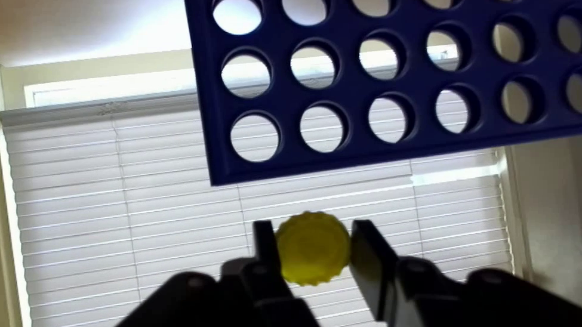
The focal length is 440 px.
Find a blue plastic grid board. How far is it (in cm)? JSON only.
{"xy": [542, 70], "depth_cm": 22.4}
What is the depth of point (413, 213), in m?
0.793
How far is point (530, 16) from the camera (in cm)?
22.5
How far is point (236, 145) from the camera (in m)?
0.755
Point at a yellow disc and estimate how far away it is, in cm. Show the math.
Position in the image: (311, 236)
Opposite edges: (312, 212), (312, 284)
Apparent span = 284 - 212 = 72 px
Actual span ~ 2.7 cm
Depth = focal length * actual span / apparent span = 440 * 2.7 / 72 = 16.5 cm
